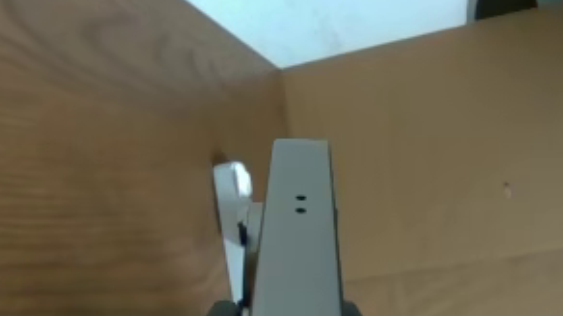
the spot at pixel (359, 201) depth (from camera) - 45.2 in.
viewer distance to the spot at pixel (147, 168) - 23.6 in.
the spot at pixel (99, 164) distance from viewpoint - 20.4 in.
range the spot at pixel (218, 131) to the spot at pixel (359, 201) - 16.4 in.
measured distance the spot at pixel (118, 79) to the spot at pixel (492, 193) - 28.4 in.
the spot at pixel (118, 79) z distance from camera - 22.5 in.
